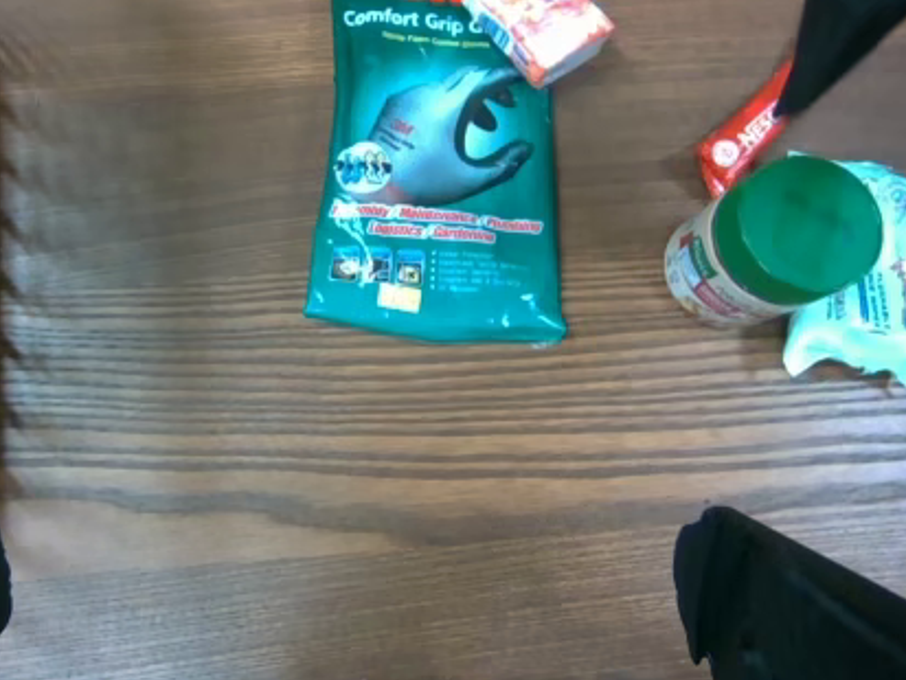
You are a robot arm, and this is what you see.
Which gripper side, left or right, should face the red packet seen at [738, 141] for a sideways push, as the camera sees it?
Answer:
right
Which direction, left or right, in the camera's frame, would you tell someone to slide the gripper so it sits level with the red packet seen at [738, 141] side to side?
Answer:
right
